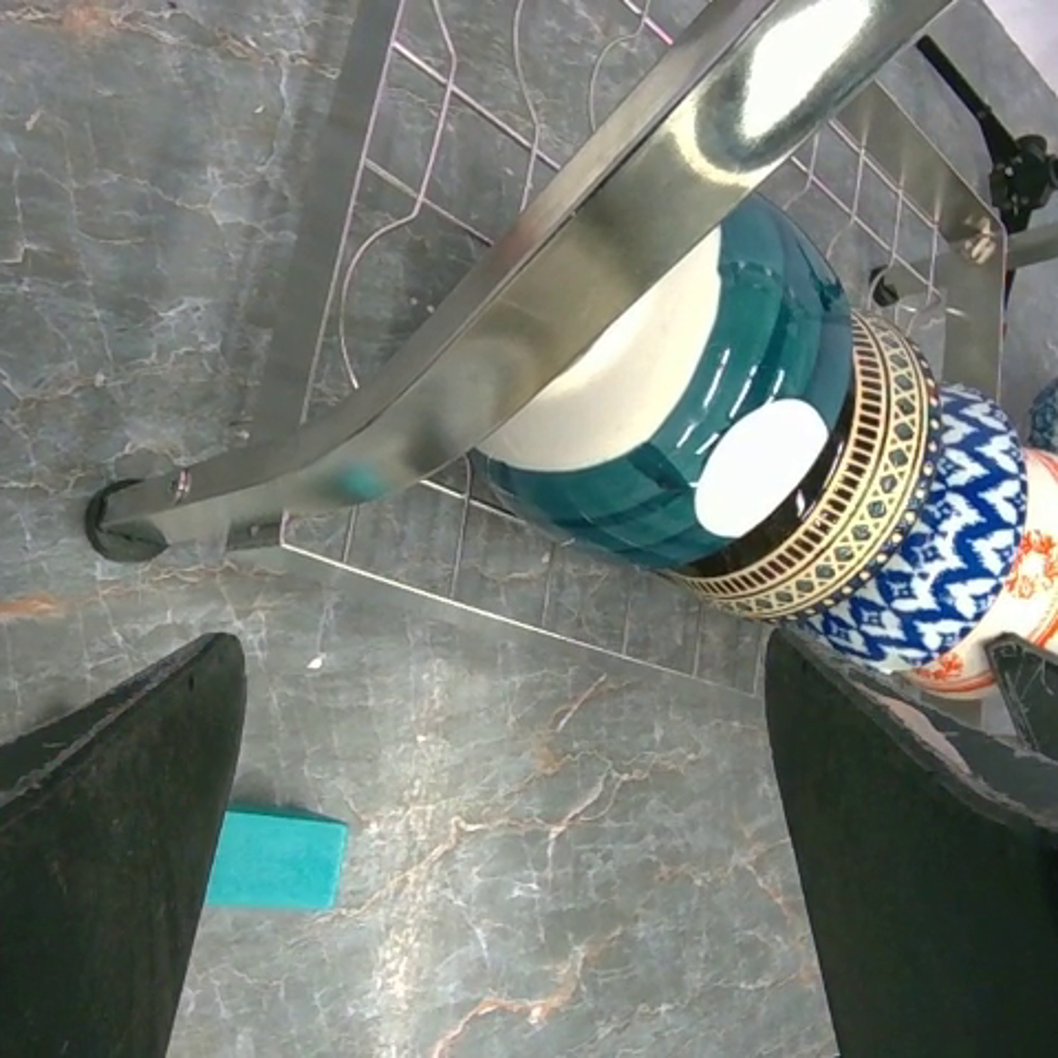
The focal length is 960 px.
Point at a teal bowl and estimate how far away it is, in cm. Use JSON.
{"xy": [671, 439], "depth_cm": 23.0}
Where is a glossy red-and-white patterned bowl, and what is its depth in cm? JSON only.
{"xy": [1052, 583], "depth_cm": 35.9}
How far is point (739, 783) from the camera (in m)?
0.439
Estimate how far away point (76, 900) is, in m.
0.091
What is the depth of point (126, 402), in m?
0.270
